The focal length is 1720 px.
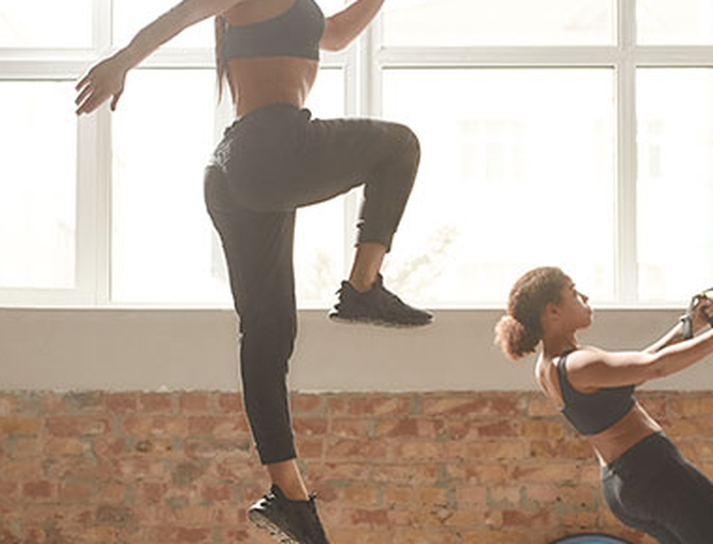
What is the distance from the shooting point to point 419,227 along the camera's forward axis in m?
7.03

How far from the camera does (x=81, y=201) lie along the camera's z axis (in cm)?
706

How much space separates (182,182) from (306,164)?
3.28 metres

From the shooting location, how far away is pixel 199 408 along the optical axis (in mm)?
6707

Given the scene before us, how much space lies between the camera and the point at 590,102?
707 cm

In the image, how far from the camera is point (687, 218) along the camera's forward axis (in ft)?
23.0

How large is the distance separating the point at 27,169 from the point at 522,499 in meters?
2.43

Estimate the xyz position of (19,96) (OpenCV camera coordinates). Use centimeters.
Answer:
(-139, -72, 717)

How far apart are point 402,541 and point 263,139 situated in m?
3.06

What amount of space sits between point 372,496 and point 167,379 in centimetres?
92

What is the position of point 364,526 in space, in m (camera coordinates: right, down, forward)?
(0.03, 0.98, 6.63)

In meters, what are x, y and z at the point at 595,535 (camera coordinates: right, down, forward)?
(0.91, 1.01, 6.53)

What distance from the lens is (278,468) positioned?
411 cm

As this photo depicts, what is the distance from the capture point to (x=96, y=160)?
7058mm

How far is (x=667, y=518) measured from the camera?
5326mm

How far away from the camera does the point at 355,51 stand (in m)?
7.06

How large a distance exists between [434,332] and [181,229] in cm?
116

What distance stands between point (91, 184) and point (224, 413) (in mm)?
1127
